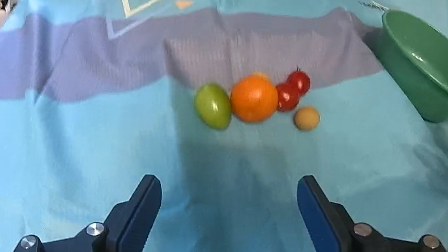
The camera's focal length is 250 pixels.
true width of the green fruit @ <212, 106> = 3.4 cm
point-to-point distance the green fruit @ <212, 106>–the cloth-covered bench @ <68, 134> = 14.1 cm
the orange @ <254, 98> range from camera = 22.4 cm
